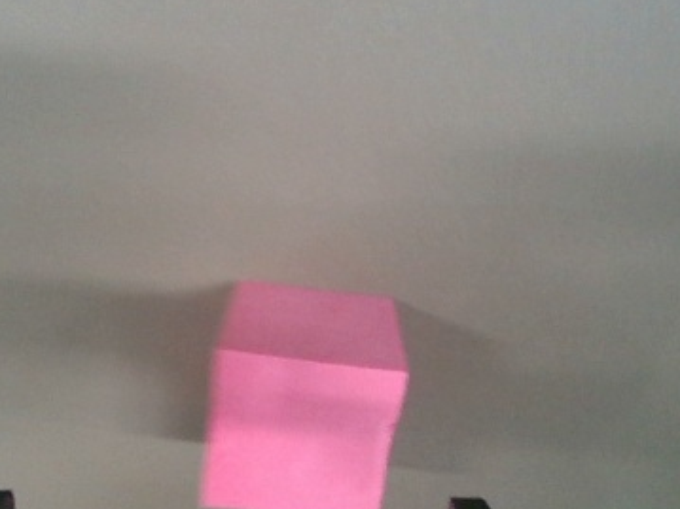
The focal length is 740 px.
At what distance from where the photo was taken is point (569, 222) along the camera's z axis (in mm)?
272

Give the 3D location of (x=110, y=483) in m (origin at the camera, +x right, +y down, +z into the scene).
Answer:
(-0.101, 0.101, 0.314)

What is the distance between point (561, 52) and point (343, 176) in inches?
3.27

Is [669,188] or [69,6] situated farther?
[669,188]

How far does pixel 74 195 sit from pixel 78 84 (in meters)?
0.041

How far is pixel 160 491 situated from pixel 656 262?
0.223m

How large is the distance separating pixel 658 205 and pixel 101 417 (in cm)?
23.2

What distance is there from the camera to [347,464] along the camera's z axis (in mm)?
238

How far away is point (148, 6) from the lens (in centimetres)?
23.9

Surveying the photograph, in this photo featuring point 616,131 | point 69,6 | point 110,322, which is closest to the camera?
point 69,6

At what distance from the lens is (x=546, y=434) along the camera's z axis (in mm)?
307

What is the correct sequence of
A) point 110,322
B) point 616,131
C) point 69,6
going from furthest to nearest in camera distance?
1. point 110,322
2. point 616,131
3. point 69,6

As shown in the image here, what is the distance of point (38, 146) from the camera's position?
0.841ft

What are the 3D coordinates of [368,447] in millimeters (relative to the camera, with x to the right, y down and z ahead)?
(9, 62, 236)

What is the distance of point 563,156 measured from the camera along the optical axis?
0.861ft

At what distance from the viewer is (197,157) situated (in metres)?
0.259

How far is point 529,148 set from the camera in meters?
0.261

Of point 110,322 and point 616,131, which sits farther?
point 110,322

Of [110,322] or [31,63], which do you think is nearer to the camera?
[31,63]

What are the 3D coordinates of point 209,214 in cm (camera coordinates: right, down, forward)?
(-4.8, -1.5, 26.8)

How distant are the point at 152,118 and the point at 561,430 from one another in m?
0.204

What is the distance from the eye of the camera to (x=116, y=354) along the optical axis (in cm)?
28.9

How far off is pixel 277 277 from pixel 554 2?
0.439ft
